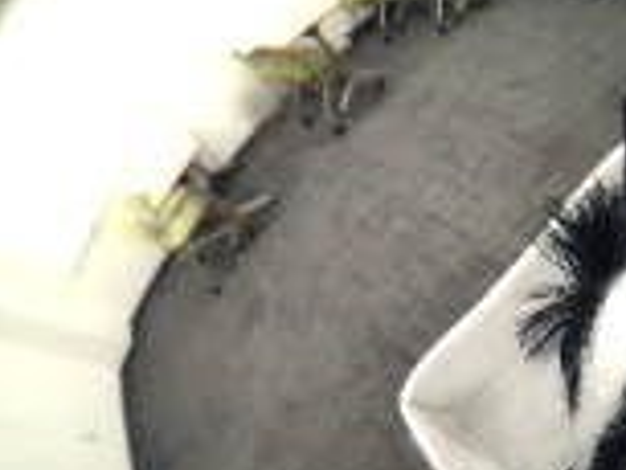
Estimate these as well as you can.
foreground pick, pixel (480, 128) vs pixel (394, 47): pixel (480, 128)
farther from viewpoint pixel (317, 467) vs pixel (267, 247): pixel (267, 247)
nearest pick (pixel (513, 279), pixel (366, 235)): pixel (513, 279)
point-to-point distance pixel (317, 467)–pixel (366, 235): 117 cm
